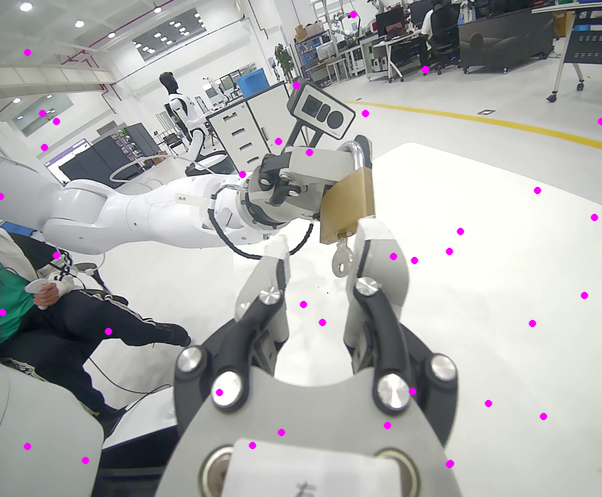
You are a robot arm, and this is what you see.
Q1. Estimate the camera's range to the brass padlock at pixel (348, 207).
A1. 0.13m

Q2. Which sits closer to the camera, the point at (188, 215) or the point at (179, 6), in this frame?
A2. The point at (188, 215)

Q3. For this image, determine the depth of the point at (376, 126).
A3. 2.86m

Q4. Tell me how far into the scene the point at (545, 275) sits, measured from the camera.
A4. 0.27m

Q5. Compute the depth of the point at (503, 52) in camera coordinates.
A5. 2.63m

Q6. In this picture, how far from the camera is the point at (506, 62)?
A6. 2.69m

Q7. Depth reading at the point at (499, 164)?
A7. 1.51m

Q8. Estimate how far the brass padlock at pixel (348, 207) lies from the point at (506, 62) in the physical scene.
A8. 4.35m

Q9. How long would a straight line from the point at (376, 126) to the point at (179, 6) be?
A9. 5.55m

